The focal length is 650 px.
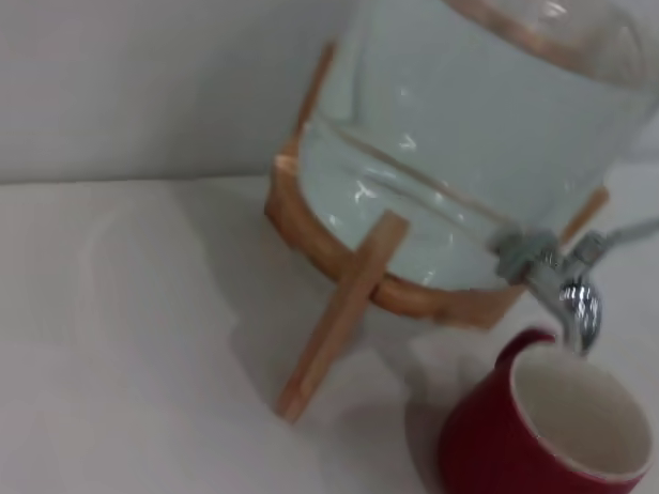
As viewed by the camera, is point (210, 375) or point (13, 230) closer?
point (210, 375)

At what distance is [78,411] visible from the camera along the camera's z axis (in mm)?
325

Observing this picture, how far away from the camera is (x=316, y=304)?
41.9 cm

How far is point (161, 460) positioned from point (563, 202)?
0.228 m

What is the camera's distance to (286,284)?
1.393 feet

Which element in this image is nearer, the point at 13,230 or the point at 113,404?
the point at 113,404

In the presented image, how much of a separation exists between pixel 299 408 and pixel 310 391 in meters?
0.017

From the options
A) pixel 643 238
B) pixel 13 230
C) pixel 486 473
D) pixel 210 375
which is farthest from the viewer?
pixel 643 238

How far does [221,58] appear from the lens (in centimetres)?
42.5

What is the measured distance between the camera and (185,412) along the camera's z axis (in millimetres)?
339

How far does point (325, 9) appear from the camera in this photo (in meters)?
0.426

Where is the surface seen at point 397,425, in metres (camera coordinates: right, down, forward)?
(0.038, 0.101, 0.369)

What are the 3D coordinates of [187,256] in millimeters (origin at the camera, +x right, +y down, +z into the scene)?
(-92, 6, 423)

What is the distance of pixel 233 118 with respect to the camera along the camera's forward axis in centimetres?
46.4

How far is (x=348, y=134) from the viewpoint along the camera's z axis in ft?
1.038

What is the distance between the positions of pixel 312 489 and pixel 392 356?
0.105 meters

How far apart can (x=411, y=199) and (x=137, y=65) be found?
20.6 cm

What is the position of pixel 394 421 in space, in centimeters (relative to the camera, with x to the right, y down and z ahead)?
(3.7, 9.9, 37.0)

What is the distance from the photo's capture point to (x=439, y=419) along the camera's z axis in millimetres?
381

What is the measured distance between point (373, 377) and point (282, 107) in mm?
208

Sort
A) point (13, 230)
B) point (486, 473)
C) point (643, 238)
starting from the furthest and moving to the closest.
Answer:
point (643, 238), point (13, 230), point (486, 473)

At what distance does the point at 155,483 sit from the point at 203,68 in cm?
25.6

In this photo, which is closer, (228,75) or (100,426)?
(100,426)
